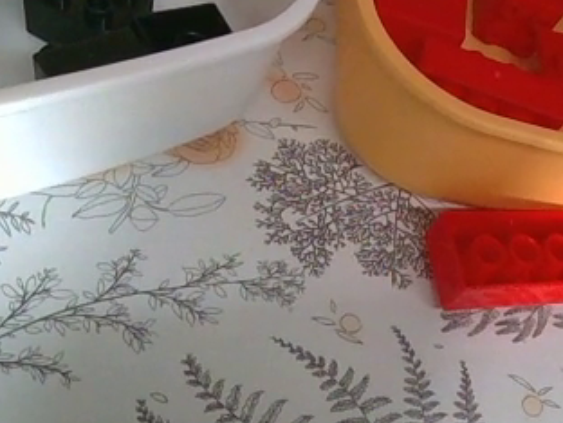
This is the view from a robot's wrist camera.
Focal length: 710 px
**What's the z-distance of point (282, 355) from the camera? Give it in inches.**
9 inches.

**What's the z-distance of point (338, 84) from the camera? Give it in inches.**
11 inches.

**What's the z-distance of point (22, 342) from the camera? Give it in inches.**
9 inches.

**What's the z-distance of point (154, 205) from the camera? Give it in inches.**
10 inches.

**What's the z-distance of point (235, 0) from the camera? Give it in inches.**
11 inches.

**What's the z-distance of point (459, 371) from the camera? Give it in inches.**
10 inches.

